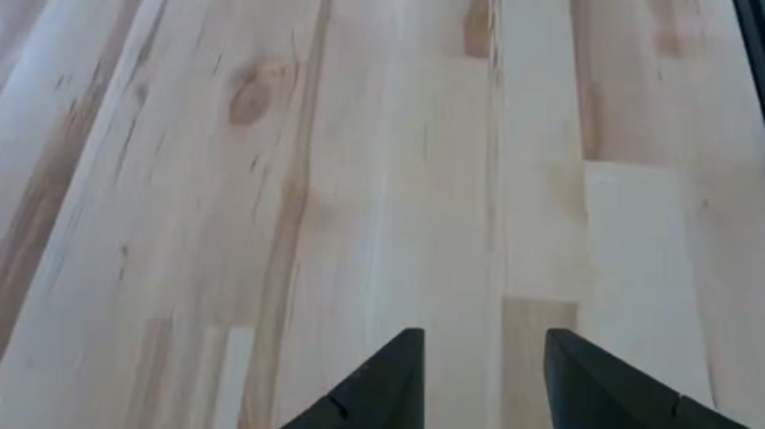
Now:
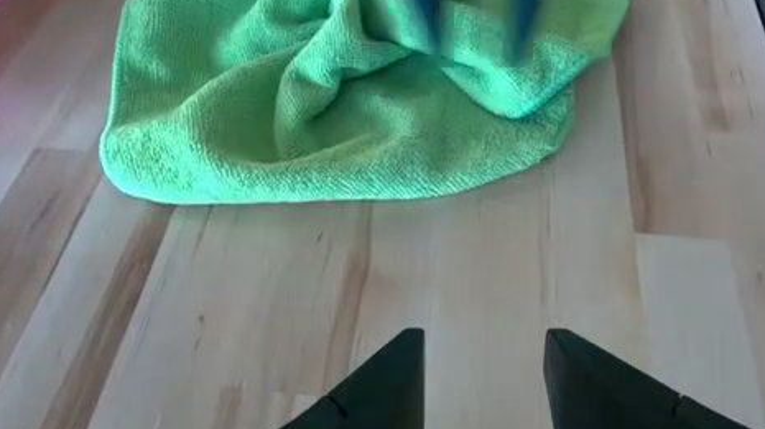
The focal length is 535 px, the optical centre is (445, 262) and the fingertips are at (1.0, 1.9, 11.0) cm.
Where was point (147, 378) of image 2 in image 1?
[65, 314]
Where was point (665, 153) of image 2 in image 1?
[615, 78]
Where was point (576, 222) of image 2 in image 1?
[525, 149]
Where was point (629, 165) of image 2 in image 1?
[580, 93]
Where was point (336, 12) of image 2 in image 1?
out of view
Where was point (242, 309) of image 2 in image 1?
[170, 239]
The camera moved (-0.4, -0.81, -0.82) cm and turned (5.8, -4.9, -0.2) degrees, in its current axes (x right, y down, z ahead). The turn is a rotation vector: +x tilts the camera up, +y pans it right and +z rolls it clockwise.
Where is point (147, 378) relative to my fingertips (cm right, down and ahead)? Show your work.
In image 1: (65, 314)
Lens distortion: small
Without the rotation = (65, 314) rotated by (-5.8, 4.9, 0.2) degrees = (125, 364)
Shift in x = 125 - 147 = -22 px
Pixels from centre = 125 - 445 = -320 px
Depth = (focal length * move right - pixels from centre * move ahead) / shift = (535 * (-0.4) - (-320) * (-0.82)) / (-22) = (-214 - 262.4) / (-22) = -476.4 / (-22) = 21.7 cm
Right of the camera ~ -12.3 cm
Down from the camera ~ 4.8 cm
From the fingertips = (right, down, depth) - fingertips = (-12.3, 4.8, 21.7) - (1.0, 1.9, 11.0) = (-13.3, 2.9, 10.7) cm
Between the fingers? no
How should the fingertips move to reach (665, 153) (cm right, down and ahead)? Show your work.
In image 1: (615, 78)
Lens distortion: small, but there's too little parallax to triangulate reliably
Depth ~ 27.3 cm
Right of the camera = (x - centre x) * depth / focal length = (665 - 445) * 27.3 / 535 = 11.2 cm
Down from the camera = (y - centre y) * depth / focal length = (153 - 262) * 27.3 / 535 = -5.6 cm
From the fingertips = (right, down, depth) - fingertips = (11.2, -5.6, 27.3) - (1.0, 1.9, 11.0) = (10.2, -7.5, 16.3) cm
Between the fingers? no
